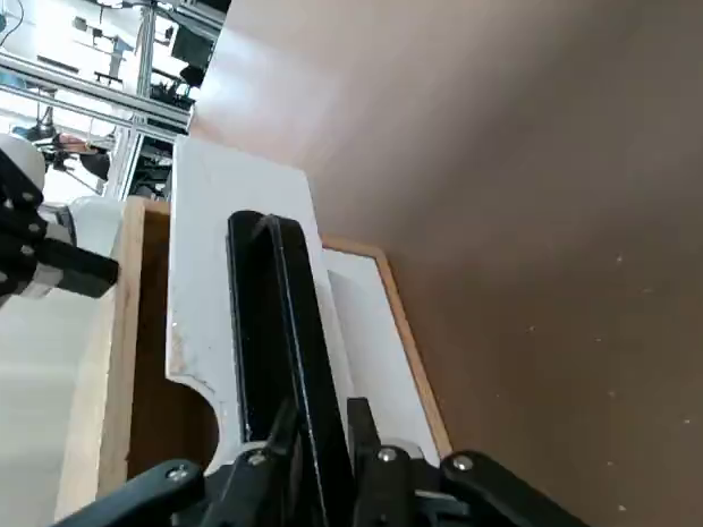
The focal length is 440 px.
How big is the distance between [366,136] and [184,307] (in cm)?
31.7

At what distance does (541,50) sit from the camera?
0.933 feet

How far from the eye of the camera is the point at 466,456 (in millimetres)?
106

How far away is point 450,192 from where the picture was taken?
0.34 meters

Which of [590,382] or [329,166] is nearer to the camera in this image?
[590,382]

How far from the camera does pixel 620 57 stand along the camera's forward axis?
23.9 centimetres

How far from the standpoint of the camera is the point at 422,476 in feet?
0.35

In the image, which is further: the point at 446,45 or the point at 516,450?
the point at 446,45

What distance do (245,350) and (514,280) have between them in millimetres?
178

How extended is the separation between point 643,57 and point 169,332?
0.890 feet

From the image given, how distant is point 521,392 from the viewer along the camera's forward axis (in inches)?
10.14

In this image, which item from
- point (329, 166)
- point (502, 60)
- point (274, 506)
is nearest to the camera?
point (274, 506)

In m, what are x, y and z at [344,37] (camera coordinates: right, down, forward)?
(-0.009, -0.276, 0.533)

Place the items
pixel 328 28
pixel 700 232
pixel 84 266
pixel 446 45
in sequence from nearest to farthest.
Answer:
pixel 700 232 → pixel 84 266 → pixel 446 45 → pixel 328 28

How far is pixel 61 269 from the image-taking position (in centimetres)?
21.4

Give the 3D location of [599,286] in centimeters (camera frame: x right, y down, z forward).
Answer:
(13.1, 1.2, 22.9)

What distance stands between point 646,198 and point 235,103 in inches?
33.43

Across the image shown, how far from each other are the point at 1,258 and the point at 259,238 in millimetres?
113

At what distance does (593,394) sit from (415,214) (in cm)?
19.4

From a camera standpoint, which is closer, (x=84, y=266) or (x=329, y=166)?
(x=84, y=266)

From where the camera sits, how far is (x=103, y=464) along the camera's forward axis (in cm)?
18.8

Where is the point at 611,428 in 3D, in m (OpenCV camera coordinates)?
(0.128, 0.081, 0.213)

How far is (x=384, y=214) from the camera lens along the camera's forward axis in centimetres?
40.3
